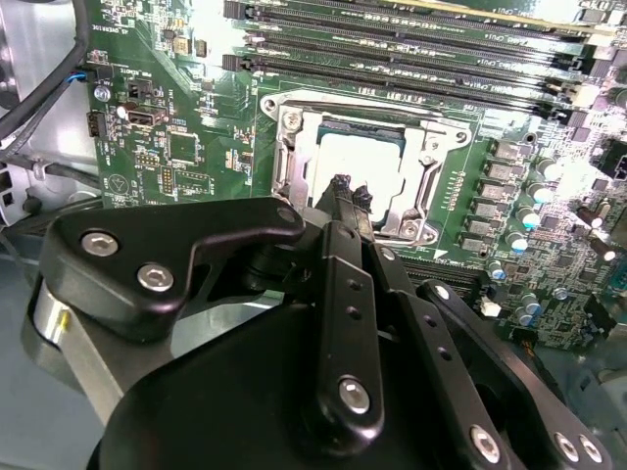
What's the range from the camera to the cpu cover seen at (295,147)? Report lengths in metres. Leave out the unit. 0.193
What's the range from the camera to point (80,153)? Report lengths in metres. Leave out the unit. 0.234
What's the range from the camera to point (254,214)? Report lengths in metres. Leave out the unit. 0.104
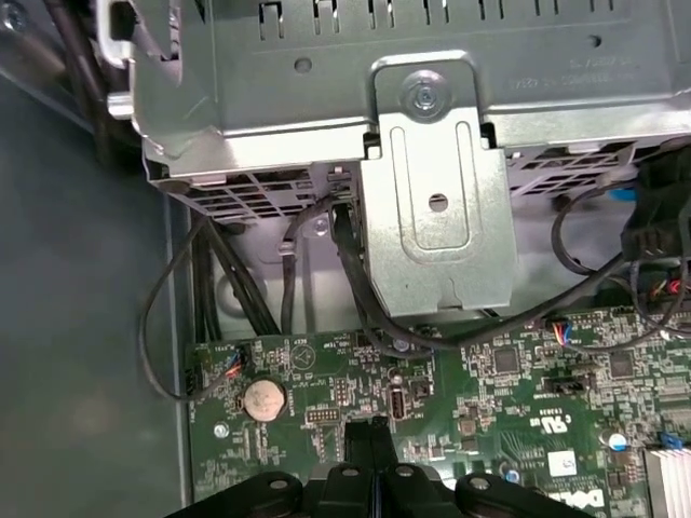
What's the range from the camera to point (328,339)? Report lengths in metres. Leave out the unit. 0.219
What's the range from the camera to the coin battery seen at (261,400)? Report lengths in metres. Leave out the unit. 0.211
What's the range from the camera to point (381,369)? Report lengths in metres. Leave out the unit. 0.217
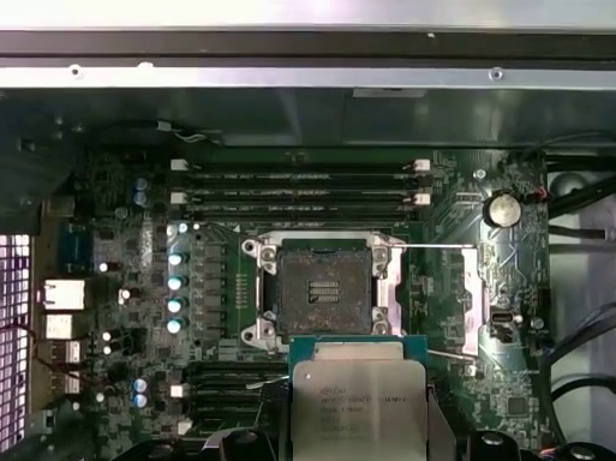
What's the range from the camera to the cpu seen at (359,419)? Report lengths in metres. Leave out the unit. 0.151
What's the range from the camera to the cover seen at (452,298)? Report lengths in metres. Leave out the unit. 0.298
What's the range from the camera to point (299,454)? Report lengths in metres. Leave out the unit. 0.152
